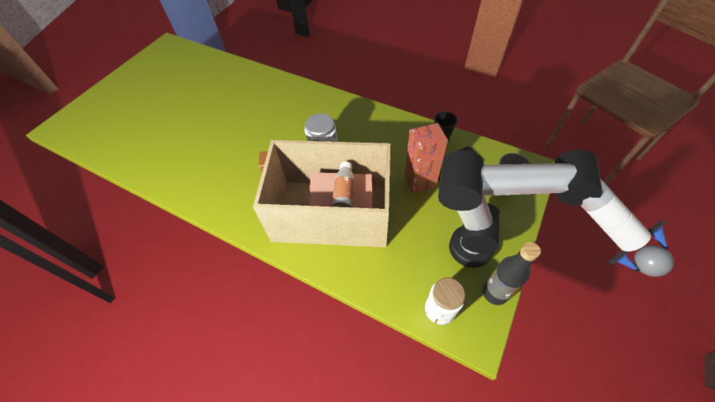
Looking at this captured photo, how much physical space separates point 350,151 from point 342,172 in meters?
0.065

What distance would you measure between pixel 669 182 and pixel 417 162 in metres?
2.037

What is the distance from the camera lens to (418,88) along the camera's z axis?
259.9 cm

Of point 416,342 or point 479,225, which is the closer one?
point 479,225

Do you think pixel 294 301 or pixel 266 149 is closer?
pixel 266 149

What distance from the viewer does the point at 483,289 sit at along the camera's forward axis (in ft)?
2.769

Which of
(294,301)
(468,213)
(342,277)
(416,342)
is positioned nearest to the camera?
(468,213)

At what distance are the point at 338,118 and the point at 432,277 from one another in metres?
0.605

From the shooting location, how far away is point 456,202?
68.7cm

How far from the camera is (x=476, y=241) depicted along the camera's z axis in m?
0.785

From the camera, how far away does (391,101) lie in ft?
8.317

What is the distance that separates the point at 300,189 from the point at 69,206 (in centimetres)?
190.1

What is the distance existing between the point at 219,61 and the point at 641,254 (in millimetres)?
1439

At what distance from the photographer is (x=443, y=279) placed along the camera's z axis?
744mm

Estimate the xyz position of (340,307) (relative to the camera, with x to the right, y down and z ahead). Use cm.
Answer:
(-8.3, 51.7, 174.6)

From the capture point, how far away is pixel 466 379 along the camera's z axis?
1555 millimetres

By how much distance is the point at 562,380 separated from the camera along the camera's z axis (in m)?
1.539

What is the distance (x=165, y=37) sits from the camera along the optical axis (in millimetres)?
1474

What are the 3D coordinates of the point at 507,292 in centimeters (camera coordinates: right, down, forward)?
(31.5, 19.2, 75.7)

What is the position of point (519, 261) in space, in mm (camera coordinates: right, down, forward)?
(305, 113, 676)

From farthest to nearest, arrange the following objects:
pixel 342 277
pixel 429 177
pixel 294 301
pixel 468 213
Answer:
pixel 294 301 → pixel 429 177 → pixel 342 277 → pixel 468 213

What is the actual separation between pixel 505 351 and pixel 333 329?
0.785 metres

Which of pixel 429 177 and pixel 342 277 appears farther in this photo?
pixel 429 177
